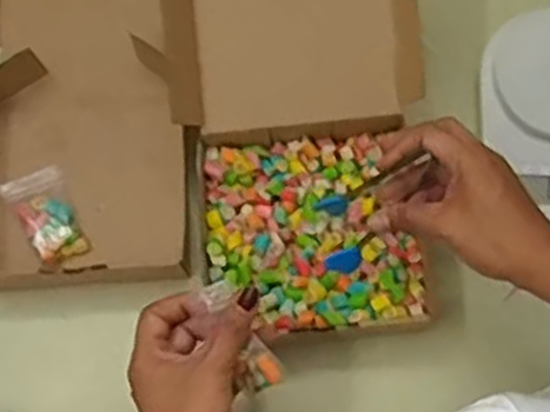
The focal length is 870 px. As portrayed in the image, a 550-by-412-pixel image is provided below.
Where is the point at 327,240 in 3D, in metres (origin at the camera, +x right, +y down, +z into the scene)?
(0.040, 0.026, 0.651)

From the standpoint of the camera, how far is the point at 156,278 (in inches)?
25.63

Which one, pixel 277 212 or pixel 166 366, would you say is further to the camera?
pixel 277 212

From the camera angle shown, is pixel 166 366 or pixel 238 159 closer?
pixel 166 366

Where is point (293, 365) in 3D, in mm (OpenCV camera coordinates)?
(14, 122, 661)

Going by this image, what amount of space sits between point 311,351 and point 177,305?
0.150 meters

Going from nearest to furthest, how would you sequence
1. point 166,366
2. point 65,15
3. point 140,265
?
point 166,366 → point 140,265 → point 65,15

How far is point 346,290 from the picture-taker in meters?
0.634

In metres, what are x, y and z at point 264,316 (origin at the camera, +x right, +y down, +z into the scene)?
(-0.008, 0.080, 0.627)

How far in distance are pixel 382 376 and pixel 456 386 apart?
5.5 centimetres

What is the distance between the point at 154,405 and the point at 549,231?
0.855ft

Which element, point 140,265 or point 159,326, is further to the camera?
point 140,265

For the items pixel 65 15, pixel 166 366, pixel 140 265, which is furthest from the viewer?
pixel 65 15

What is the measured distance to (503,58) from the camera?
677 mm

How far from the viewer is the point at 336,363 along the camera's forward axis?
65.6 cm

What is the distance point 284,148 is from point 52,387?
25.3 cm

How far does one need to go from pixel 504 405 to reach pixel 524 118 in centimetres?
33.6

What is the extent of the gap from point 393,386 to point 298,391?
7.1cm

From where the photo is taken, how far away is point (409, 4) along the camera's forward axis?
0.627 meters

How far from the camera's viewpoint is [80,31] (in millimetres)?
740

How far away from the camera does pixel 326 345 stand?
0.662 m

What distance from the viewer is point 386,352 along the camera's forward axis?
0.651 meters

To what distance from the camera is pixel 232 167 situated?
2.185ft
